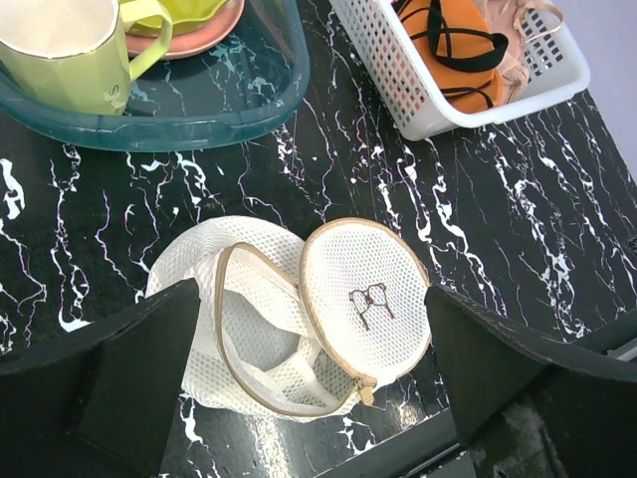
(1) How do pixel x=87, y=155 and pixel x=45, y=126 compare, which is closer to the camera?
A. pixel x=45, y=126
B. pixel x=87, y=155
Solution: A
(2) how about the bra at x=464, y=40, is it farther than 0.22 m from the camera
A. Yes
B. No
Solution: A
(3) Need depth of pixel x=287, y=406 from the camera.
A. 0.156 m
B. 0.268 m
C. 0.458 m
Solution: B
